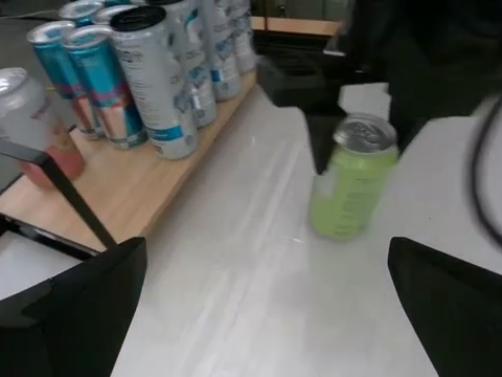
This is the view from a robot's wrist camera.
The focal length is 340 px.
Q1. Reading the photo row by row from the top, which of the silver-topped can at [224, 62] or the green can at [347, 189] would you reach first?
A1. the silver-topped can

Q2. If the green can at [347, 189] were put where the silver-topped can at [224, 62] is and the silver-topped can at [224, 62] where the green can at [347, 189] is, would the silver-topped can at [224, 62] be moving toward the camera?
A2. yes

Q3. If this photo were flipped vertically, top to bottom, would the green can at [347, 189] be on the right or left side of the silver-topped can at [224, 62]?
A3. right

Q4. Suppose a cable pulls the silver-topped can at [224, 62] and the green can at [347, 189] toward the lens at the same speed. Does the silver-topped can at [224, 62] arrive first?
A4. no

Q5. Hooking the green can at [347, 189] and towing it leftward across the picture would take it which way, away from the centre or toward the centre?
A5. toward the centre

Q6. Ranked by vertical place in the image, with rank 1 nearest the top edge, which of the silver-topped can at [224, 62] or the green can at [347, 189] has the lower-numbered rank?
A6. the silver-topped can

